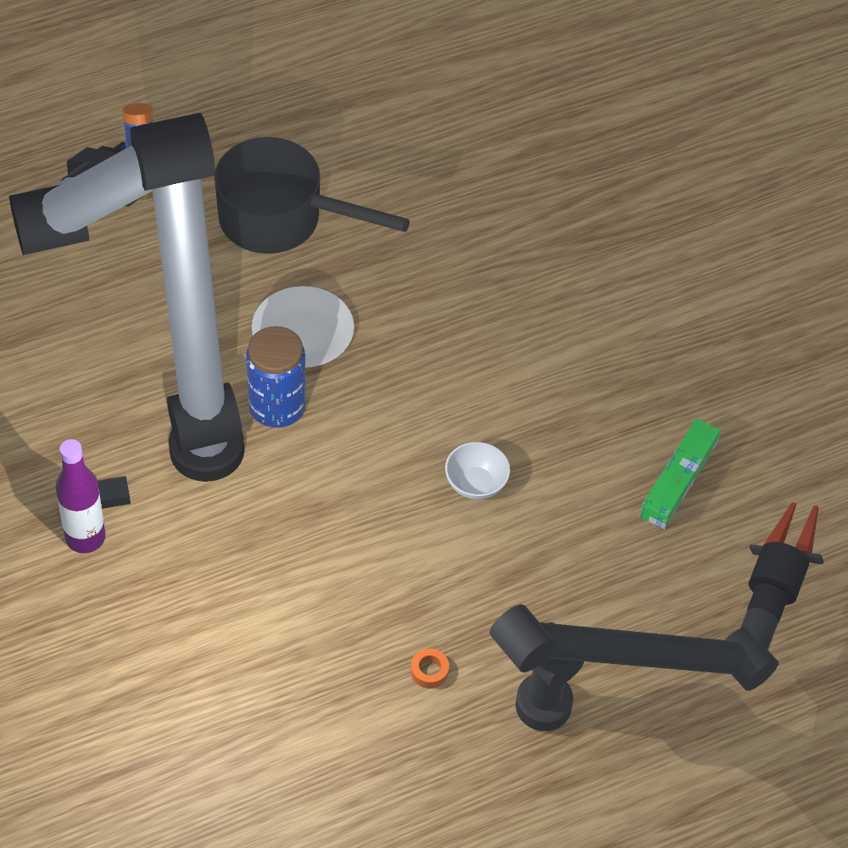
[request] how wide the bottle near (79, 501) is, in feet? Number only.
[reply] 0.2
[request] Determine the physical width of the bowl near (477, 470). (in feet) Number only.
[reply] 0.3
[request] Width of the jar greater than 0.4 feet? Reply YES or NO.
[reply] NO.
